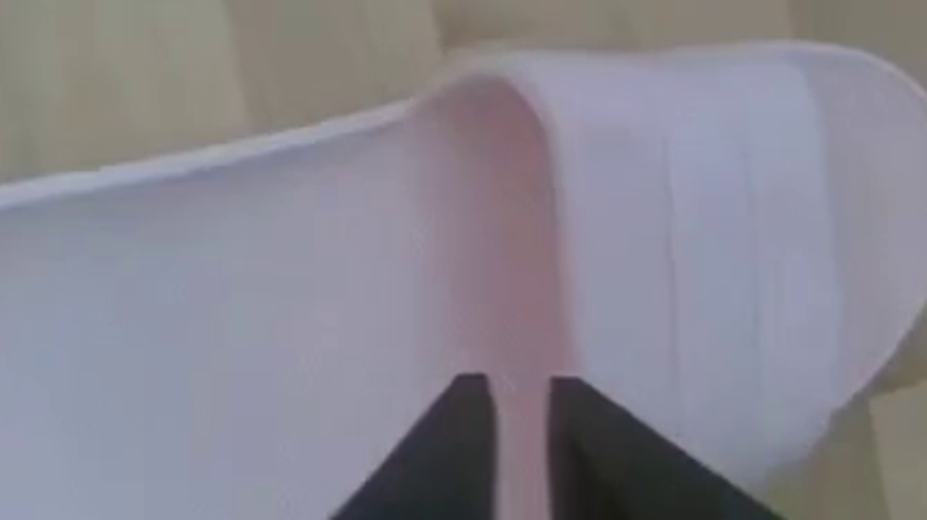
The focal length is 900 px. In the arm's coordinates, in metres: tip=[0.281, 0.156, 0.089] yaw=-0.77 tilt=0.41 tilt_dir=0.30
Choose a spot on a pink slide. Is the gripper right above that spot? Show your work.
Pink slide: pixel (112, 358)
Spot straight below the gripper: (441, 362)
Gap right in the image ≈ -0.060 m
Gap up in the image ≈ 0.002 m
Image right, in the arm's axes = (cos(yaw), sin(yaw)) = (cos(-0.77), sin(-0.77)) = (0.718, -0.696)
Image up, in the arm's axes = (-sin(yaw), cos(yaw)) = (0.696, 0.718)
Move = gap right × image right + gap up × image up = -0.060 × (0.718, -0.696) + 0.002 × (0.696, 0.718) = (-0.042, 0.043) m
Target = tip + move = (0.281, 0.156) + (-0.042, 0.043) = (0.239, 0.199) m
Length of the move = √((-0.042)² + 0.043²) = 0.060 m
Lined up (within 0.02 m)? 0.060 ≥ 0.02, so no
